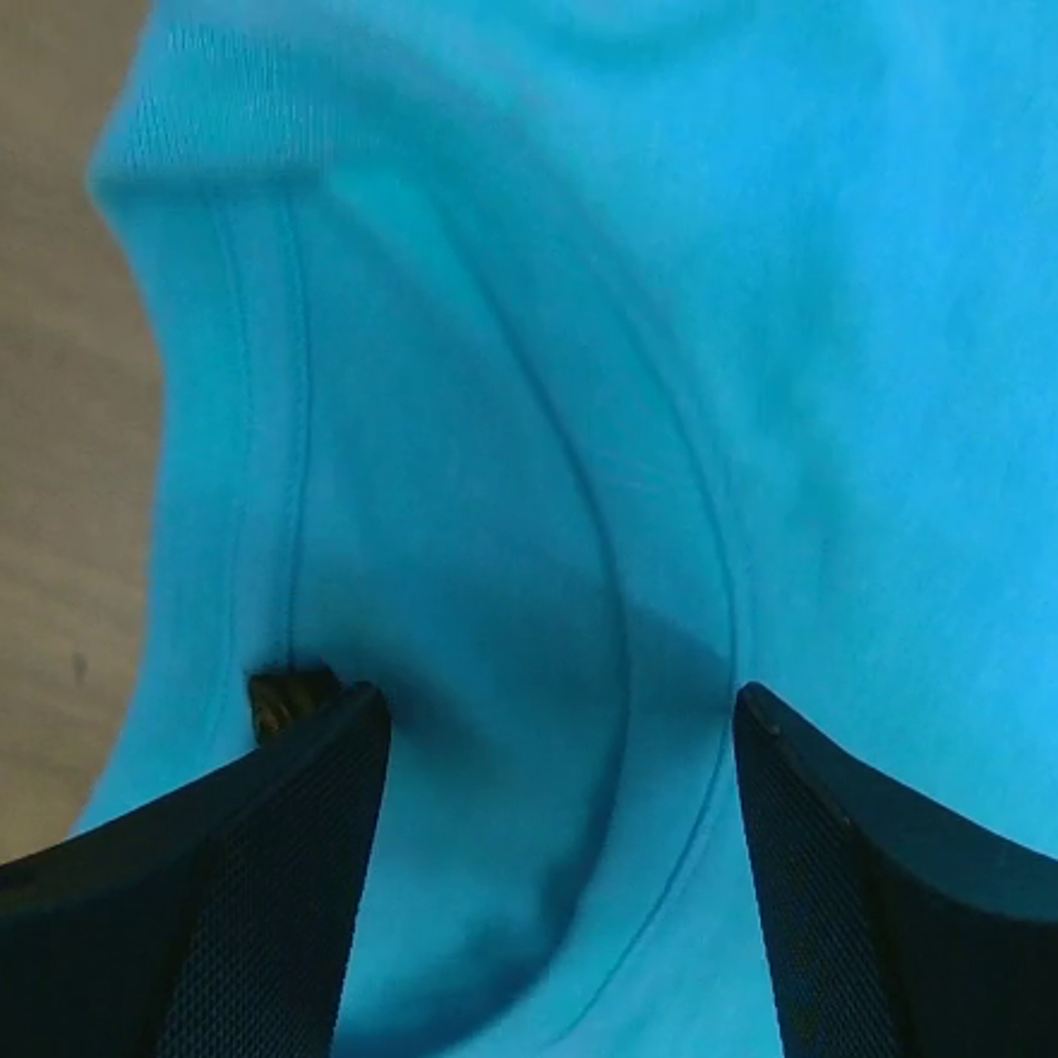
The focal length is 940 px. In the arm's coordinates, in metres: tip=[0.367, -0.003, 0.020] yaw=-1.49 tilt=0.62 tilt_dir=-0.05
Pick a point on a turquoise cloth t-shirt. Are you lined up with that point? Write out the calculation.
Turquoise cloth t-shirt: pixel (644, 358)
Going straight down, the gripper lands at: (552, 693)
Gap right in the image ≈ 0.014 m
Gap up in the image ≈ 0.054 m
Image right, in the arm's axes = (cos(yaw), sin(yaw)) = (cos(-1.49), sin(-1.49)) = (0.081, -0.997)
Image up, in the arm's axes = (-sin(yaw), cos(yaw)) = (0.997, 0.081)
Move = gap right × image right + gap up × image up = 0.014 × (0.081, -0.997) + 0.054 × (0.997, 0.081) = (0.055, -0.010) m
Target = tip + move = (0.367, -0.003) + (0.055, -0.010) = (0.422, -0.013) m
Length of the move = √(0.055² + (-0.010)²) = 0.056 m
Lined up (within 0.02 m)? 0.056 ≥ 0.02, so no
